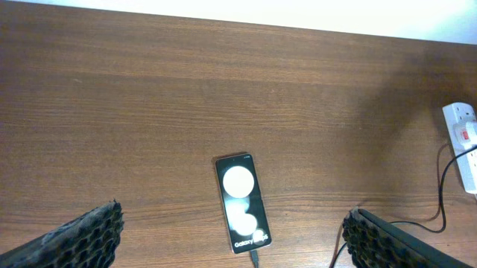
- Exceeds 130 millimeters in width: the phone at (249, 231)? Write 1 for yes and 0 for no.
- 0
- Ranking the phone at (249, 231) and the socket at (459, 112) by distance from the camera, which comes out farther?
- Depth comparison of the phone at (249, 231) and the socket at (459, 112): the farther is the socket.
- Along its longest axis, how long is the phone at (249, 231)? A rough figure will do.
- In real life, the phone at (249, 231) is about 166 millimeters long.
